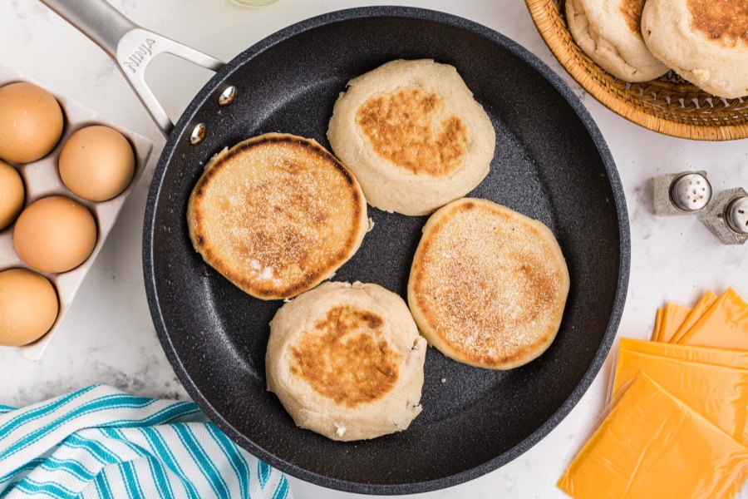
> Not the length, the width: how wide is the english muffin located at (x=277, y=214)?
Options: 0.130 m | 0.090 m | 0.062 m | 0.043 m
0.090 m
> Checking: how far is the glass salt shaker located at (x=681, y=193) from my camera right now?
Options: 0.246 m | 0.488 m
0.488 m
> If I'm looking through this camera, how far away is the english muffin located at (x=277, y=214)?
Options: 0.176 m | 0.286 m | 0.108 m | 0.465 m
0.465 m
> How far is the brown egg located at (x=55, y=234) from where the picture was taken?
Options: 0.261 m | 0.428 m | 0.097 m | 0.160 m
0.428 m
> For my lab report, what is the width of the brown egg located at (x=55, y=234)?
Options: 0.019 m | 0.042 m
0.042 m
